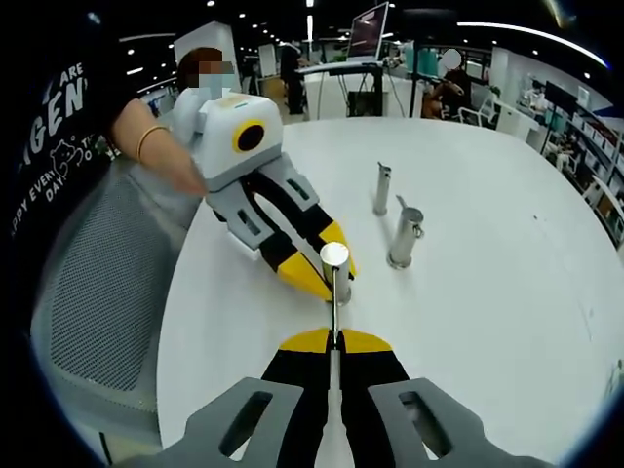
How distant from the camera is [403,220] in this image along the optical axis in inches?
6.22

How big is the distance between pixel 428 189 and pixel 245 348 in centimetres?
31.0

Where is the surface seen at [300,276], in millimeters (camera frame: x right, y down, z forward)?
(-17, 27, 145)

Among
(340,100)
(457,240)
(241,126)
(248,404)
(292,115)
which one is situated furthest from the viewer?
(292,115)

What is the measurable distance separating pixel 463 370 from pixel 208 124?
10.68 inches

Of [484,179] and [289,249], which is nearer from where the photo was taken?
[289,249]

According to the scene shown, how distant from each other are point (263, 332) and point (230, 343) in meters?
0.035

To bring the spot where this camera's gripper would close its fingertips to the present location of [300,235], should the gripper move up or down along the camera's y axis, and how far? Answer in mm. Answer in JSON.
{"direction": "up", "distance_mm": 64}

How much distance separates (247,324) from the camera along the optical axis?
169 millimetres

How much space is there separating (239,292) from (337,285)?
106 mm

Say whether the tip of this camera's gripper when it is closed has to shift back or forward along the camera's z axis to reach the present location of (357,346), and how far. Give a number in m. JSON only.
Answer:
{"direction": "back", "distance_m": 0.038}

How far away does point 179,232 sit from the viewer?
0.279 m

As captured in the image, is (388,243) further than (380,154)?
No

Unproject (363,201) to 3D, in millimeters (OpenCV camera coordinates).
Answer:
(50, -49, 268)

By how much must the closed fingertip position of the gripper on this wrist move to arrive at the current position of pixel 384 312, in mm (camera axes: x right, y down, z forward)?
(48, 4, 43)

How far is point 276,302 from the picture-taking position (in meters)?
0.182

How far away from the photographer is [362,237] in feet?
0.745

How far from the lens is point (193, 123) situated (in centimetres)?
10.5

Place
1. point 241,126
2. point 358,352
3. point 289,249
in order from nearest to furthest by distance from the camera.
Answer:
point 358,352 < point 241,126 < point 289,249

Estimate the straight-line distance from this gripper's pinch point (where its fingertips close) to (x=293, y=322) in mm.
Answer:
55

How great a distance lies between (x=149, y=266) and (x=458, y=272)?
1.240 ft

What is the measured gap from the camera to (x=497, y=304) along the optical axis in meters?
0.152

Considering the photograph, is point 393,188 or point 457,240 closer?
point 457,240

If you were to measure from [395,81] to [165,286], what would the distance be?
214.6 centimetres

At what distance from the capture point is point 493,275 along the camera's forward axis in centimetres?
17.5

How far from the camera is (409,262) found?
7.61 inches

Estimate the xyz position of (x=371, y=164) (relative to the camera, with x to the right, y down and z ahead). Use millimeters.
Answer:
(80, -127, 334)
